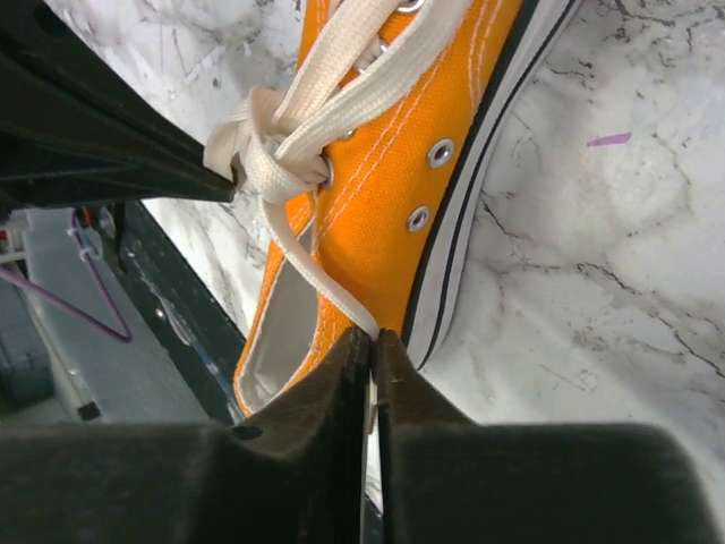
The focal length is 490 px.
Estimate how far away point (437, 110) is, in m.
0.12
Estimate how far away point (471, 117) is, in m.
0.13
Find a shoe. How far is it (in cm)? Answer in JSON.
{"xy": [359, 147], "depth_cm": 12.4}
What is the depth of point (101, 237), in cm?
49.3
